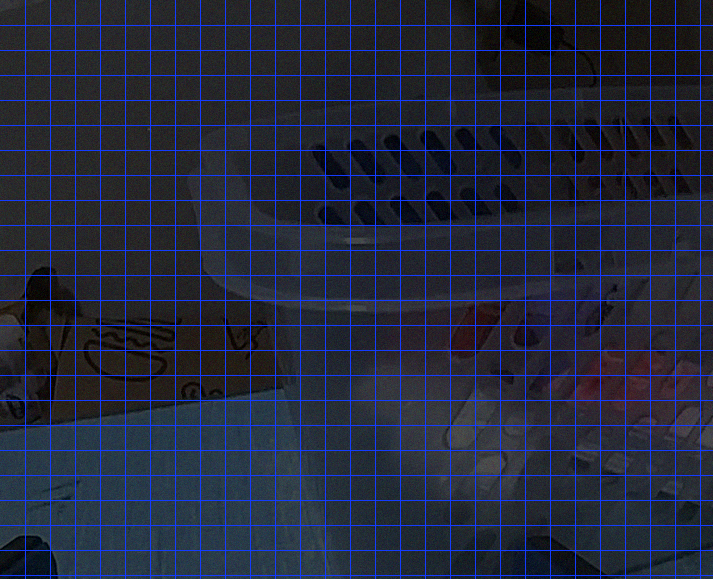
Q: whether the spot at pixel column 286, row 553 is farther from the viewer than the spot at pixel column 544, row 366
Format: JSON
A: {"estimate": true}
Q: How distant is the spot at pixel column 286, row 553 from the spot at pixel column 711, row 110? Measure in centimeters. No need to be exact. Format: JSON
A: {"estimate_cm": 29}
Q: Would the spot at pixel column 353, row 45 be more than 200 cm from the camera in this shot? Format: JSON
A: {"estimate": false}
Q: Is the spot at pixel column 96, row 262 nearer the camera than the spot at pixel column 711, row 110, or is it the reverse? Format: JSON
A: {"estimate": "spot at pixel column 711, row 110"}
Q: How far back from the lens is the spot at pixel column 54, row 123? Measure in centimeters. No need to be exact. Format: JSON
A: {"estimate_cm": 92}
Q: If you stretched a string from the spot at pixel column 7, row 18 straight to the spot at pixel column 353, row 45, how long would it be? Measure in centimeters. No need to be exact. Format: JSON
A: {"estimate_cm": 42}
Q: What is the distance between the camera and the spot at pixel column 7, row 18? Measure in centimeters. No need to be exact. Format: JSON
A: {"estimate_cm": 87}
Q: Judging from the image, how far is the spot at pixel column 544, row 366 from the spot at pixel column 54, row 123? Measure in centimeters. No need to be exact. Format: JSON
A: {"estimate_cm": 87}
